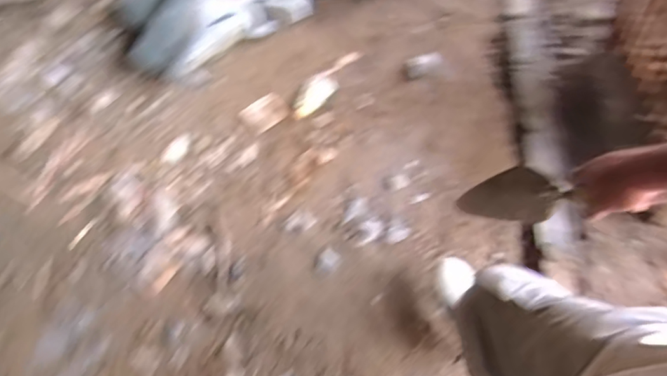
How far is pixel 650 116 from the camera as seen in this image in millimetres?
1413

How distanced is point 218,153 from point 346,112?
0.444 meters

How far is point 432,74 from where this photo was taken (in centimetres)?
163.3

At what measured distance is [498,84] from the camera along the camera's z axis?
160.7cm

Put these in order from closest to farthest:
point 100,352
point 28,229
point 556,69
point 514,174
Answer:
1. point 514,174
2. point 100,352
3. point 28,229
4. point 556,69

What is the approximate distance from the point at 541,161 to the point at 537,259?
0.995ft

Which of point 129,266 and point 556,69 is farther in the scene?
point 556,69

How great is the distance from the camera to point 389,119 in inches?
62.51

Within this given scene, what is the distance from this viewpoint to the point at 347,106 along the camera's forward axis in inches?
64.14

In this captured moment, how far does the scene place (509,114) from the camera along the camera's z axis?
1.536 metres

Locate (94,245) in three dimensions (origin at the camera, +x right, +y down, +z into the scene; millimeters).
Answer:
(-711, 170, 1432)

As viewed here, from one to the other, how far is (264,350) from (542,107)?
3.809ft

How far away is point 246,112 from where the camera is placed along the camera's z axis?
62.32 inches

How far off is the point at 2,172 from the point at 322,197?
1039 mm

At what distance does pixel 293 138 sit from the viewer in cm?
154.5

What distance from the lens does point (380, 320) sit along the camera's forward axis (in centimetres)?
132.6

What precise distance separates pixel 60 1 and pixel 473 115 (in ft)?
4.899

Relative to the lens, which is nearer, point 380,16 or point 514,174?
point 514,174

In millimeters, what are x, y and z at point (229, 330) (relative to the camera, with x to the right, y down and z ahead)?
(-290, 395, 1342)

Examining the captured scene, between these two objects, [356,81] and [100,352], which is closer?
[100,352]

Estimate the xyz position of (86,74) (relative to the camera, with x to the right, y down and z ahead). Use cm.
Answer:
(-86.7, -39.6, 169.0)

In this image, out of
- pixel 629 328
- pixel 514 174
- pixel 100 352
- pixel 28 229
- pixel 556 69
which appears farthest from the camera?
pixel 556 69

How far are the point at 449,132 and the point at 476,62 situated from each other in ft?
0.961
